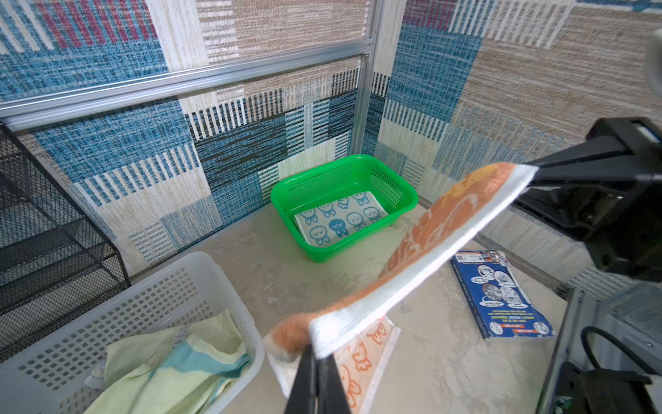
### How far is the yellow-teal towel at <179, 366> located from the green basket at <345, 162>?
My estimate is 617 mm.

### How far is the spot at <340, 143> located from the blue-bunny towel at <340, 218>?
My estimate is 325 mm.

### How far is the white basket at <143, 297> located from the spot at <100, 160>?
My estimate is 252 mm.

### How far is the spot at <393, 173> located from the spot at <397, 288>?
My estimate is 649 mm.

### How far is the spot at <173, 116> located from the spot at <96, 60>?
My estimate is 133 mm.

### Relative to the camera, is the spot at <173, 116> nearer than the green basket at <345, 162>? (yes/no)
yes

